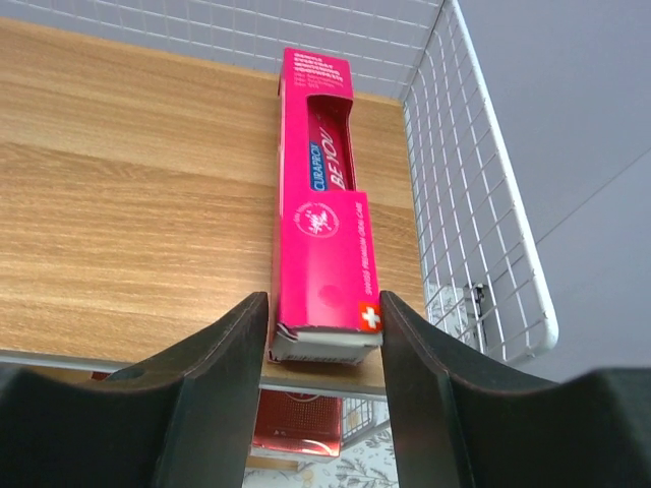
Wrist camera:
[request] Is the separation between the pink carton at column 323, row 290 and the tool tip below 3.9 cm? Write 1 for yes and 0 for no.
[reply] 1
